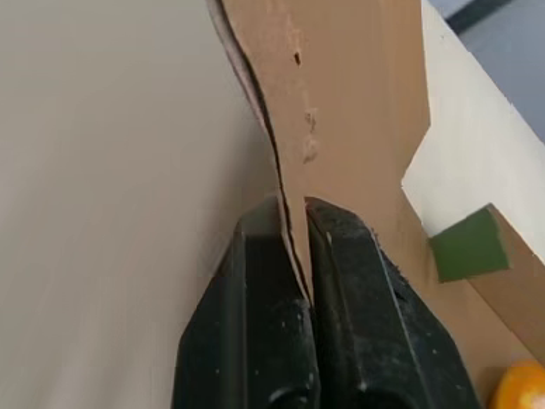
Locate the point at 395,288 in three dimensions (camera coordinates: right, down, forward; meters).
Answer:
(0.015, 0.010, 0.069)

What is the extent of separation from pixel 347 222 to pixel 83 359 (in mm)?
102

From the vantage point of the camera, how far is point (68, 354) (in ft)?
0.480

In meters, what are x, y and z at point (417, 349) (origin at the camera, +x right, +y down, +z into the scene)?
(0.016, 0.016, 0.063)

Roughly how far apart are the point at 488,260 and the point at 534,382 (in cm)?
6.8

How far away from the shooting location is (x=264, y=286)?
0.218 feet

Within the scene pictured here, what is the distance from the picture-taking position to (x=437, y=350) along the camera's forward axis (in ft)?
0.210

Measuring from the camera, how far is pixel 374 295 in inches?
2.65

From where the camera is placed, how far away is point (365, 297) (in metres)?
0.067

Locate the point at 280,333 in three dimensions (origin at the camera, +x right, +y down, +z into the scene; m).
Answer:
(0.001, 0.014, 0.062)

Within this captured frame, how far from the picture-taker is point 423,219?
36.0cm

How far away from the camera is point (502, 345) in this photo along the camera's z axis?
0.348m

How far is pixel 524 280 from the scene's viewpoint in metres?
0.347

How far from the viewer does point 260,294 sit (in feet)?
0.215
